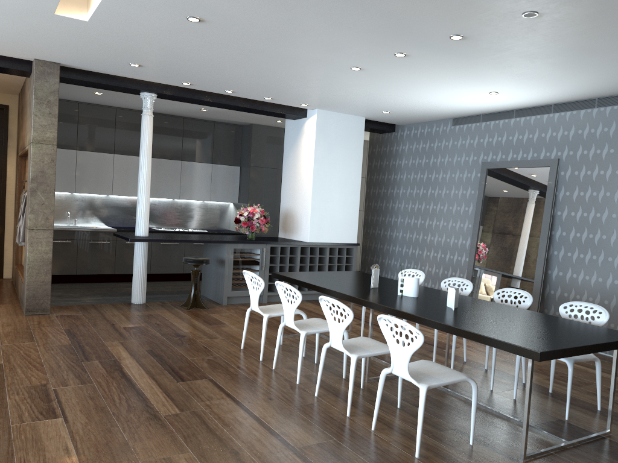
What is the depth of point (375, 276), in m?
5.28
